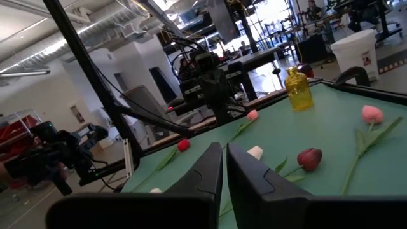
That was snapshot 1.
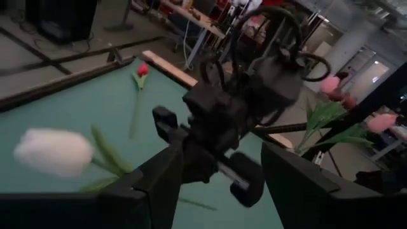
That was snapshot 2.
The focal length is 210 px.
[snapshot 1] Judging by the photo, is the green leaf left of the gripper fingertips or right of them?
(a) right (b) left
a
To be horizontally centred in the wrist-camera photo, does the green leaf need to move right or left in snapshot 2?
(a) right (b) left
a
